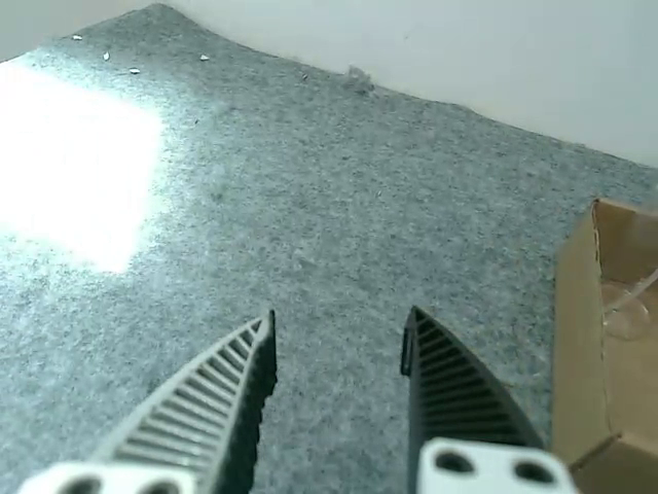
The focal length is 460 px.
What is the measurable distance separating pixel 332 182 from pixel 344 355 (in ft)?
0.469

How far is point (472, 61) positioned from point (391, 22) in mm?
79

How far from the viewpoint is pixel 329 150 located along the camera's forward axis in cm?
36.4

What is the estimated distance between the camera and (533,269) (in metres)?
0.292

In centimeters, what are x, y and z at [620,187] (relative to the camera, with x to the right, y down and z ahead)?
(22.9, -4.9, 36.4)

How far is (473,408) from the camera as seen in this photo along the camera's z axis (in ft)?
0.306

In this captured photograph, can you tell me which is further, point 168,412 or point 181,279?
point 181,279

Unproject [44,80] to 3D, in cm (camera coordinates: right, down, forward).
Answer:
(-24.3, -14.5, 39.8)

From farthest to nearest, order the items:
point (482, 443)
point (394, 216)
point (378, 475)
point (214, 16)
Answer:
point (214, 16), point (394, 216), point (378, 475), point (482, 443)

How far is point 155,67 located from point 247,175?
0.593ft

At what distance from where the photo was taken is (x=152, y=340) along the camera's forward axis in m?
0.234

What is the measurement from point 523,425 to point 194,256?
22.3 cm

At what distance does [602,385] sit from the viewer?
0.593ft

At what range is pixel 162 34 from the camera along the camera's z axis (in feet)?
1.530

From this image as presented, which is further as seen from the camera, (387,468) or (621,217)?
(621,217)

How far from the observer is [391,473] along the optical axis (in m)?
0.199

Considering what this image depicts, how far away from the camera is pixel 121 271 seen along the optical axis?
0.263 meters
